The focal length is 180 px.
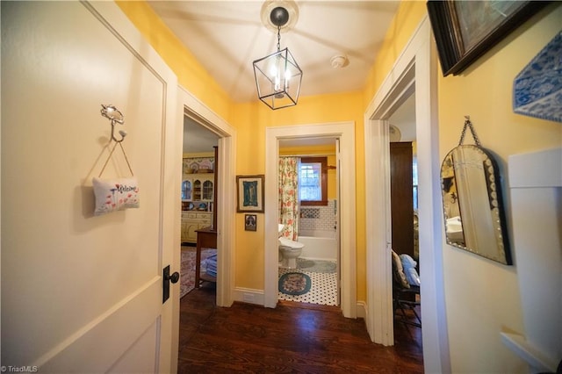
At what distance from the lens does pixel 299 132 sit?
191cm

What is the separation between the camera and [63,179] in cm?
50

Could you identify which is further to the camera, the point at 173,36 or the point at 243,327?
the point at 243,327

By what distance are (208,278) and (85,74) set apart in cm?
240

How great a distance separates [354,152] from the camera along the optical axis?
1.79 m

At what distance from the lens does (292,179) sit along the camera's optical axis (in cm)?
388

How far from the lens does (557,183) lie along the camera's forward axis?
0.37 metres

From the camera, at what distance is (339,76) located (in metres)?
1.58

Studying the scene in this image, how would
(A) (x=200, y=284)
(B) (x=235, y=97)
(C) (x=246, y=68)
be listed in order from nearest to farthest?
(C) (x=246, y=68) < (B) (x=235, y=97) < (A) (x=200, y=284)

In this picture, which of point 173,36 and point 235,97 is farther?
point 235,97

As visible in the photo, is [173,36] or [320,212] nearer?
[173,36]

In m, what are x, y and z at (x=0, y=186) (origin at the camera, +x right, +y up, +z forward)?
(-0.61, 0.00, 0.38)

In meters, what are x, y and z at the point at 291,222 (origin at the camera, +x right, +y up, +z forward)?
(0.21, -0.75, 3.72)

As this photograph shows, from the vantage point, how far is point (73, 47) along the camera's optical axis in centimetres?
51

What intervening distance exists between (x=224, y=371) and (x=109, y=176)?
152cm

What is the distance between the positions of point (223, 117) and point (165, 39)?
0.76 m

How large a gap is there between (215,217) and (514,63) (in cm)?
256

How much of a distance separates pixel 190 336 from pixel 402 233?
2.36 m

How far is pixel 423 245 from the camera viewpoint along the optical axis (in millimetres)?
779

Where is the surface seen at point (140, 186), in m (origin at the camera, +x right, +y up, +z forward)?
(-0.60, 0.00, 0.75)

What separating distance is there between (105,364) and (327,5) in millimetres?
1827

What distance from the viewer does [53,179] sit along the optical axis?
48 centimetres

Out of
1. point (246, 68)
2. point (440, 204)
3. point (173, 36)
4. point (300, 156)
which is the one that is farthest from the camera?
point (300, 156)
